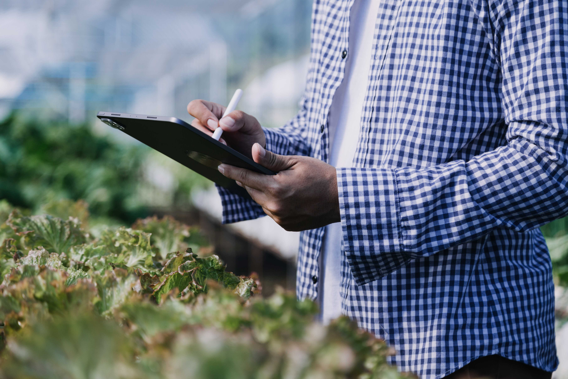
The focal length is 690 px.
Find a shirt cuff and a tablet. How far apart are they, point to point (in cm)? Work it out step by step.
Shirt cuff: pixel (371, 222), depth ≈ 85.5 cm
Tablet: pixel (183, 146), depth ≈ 86.9 cm
Offset in the image plane ≈ 25.3 cm
Depth offset = 86.9 − 85.5 = 1.4 cm
Total distance = √(offset in the image plane² + depth offset²) = √(25.3² + 1.4²) = 25.3 cm
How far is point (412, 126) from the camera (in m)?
0.92
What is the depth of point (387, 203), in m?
0.85
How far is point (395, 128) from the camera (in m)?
0.94
